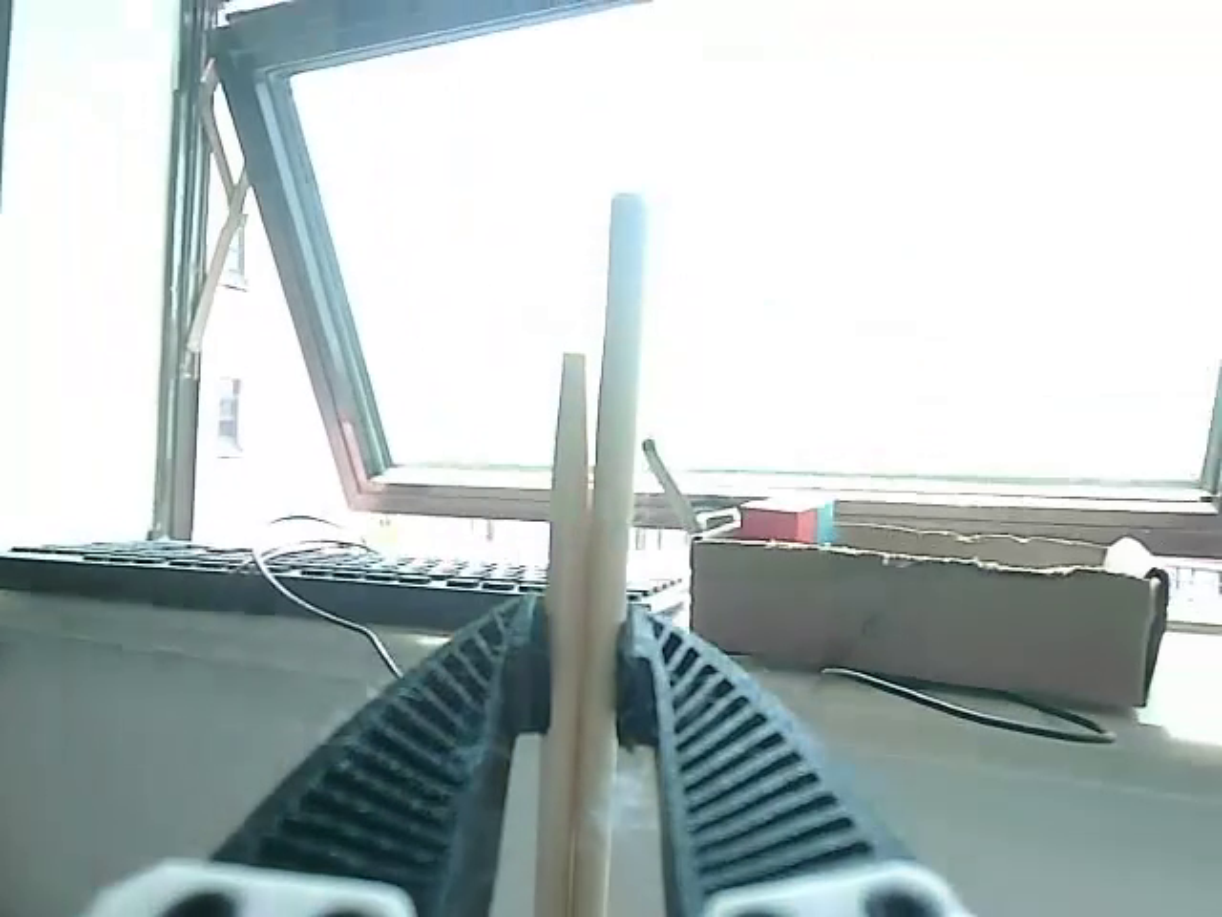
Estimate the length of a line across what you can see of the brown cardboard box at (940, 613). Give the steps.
Real span ≈ 17.5 cm
Opposite edges: (693, 601), (1164, 625)
Span in pixels = sqrt((1164 - 693)^2 + (625 - 601)^2) = 472 px
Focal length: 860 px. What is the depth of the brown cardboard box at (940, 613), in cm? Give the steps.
Distance from the camera = focal length * real span / span in pixels = 860 * 17.5 / 472 = 31.9 cm
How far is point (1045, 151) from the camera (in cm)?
58.3
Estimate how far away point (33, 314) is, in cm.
58.3
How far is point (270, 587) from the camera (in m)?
0.447
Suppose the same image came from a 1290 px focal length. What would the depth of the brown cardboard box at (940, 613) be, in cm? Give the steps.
Distance from the camera = focal length * real span / span in pixels = 1290 * 17.5 / 472 = 47.8 cm
